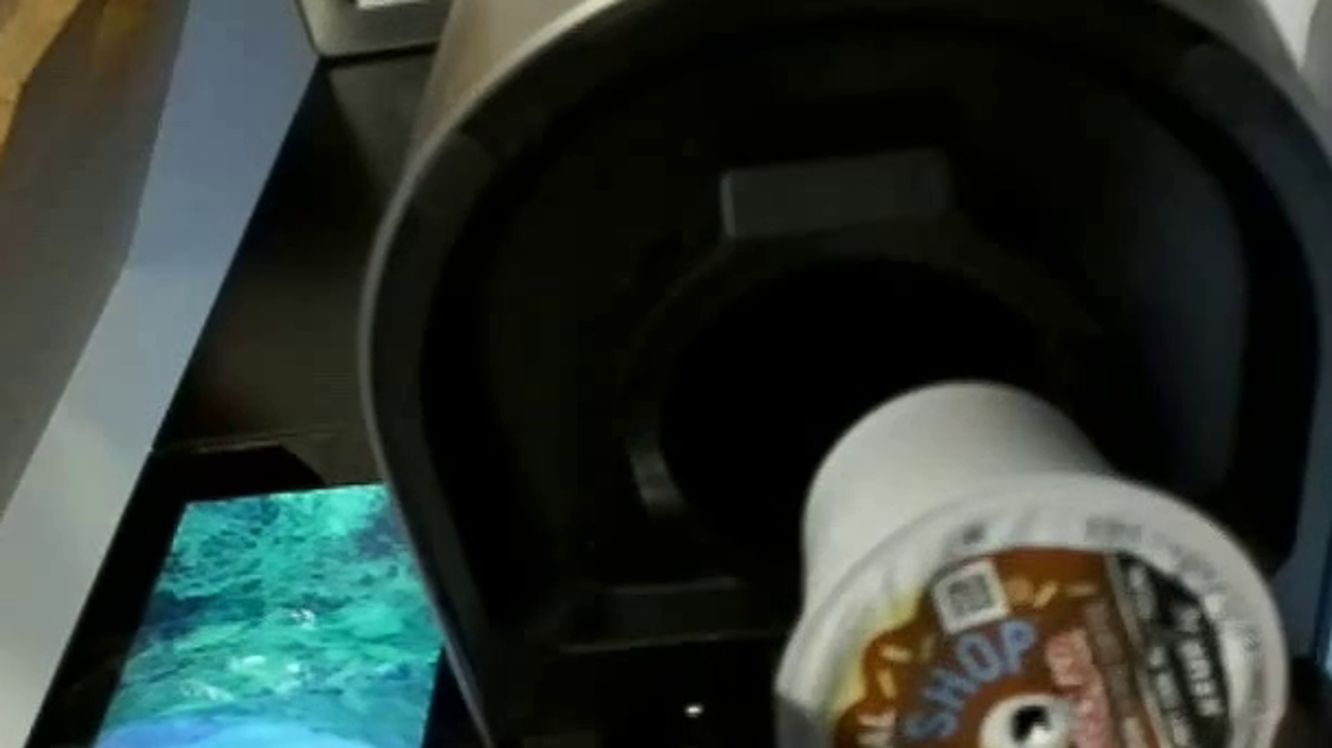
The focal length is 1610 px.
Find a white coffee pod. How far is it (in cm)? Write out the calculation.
Pixel: (1036, 646)
Edge pixels: (795, 627), (1282, 709)
Size in pixels = √((1282 − 795)² + (709 − 627)²) = 494 px
True size ≈ 4.6 cm
Depth = focal length × true size / size in pixels = 1610 × 4.6 / 494 = 15.0 cm
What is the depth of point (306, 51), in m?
0.47
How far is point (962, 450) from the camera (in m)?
0.15
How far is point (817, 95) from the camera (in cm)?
16.9
